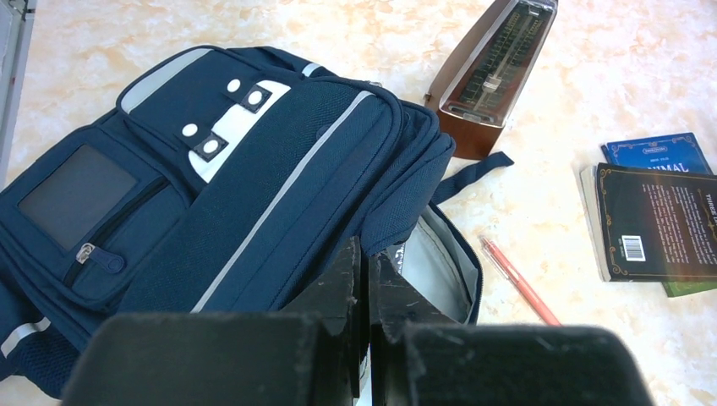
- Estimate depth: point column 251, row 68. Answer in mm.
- Depth: 369 mm.
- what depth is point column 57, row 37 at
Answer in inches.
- Close to 18 in.
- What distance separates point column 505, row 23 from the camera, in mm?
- Maybe 319 mm.
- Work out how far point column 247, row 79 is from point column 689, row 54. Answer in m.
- Straight line: 0.70 m.
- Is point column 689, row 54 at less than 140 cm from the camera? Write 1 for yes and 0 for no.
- 1
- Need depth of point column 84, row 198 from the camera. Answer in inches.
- 12 in from the camera.
